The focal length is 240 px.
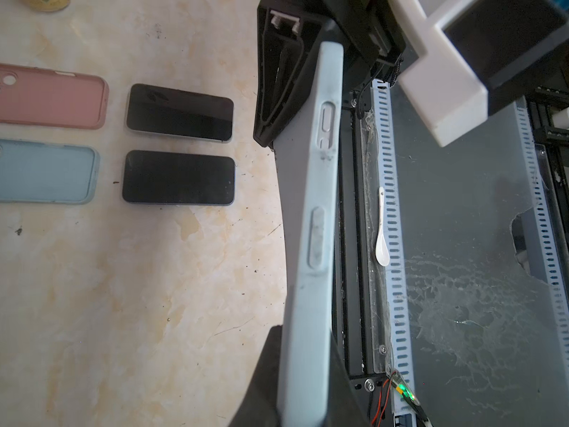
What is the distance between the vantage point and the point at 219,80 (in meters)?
0.395

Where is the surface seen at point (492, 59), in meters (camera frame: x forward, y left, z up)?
(0.077, -0.071, 0.049)

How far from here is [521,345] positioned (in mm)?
426

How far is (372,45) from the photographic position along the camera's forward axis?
13.8 cm

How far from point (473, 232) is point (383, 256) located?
211 millimetres

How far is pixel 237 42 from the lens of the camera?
1.356 feet

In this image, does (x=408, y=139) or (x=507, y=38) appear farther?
(x=408, y=139)

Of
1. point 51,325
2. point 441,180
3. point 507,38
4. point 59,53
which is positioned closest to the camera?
point 507,38

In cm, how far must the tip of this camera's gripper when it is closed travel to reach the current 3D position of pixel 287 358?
3.9

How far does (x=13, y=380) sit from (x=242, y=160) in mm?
358

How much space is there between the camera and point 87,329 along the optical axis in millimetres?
306

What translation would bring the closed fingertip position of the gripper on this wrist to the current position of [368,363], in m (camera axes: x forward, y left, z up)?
(0.268, -0.124, -0.166)

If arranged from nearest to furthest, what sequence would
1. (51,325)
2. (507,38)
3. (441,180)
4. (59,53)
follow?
(507,38) → (51,325) → (59,53) → (441,180)

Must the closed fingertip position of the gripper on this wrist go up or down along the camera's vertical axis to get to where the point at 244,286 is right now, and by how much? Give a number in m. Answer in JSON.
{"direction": "down", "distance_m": 0.050}

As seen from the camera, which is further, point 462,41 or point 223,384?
point 223,384

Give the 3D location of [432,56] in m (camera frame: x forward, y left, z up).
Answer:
(0.088, -0.057, 0.057)

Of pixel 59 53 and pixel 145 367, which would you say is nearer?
pixel 145 367

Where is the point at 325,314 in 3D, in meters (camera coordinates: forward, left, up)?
(0.064, -0.011, -0.025)

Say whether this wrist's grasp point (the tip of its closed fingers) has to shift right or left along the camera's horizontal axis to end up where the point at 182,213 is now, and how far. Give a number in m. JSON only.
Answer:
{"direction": "left", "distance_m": 0.150}

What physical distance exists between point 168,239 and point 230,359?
174mm

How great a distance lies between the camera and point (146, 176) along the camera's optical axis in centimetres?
34.1

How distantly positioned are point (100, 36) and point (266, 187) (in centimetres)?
33.1

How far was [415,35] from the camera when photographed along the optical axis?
0.305ft

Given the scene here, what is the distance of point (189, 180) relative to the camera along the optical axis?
35.3 cm

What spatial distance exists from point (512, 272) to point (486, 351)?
0.507 feet

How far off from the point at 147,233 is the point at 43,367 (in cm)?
17.1

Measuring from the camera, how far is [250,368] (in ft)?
1.098
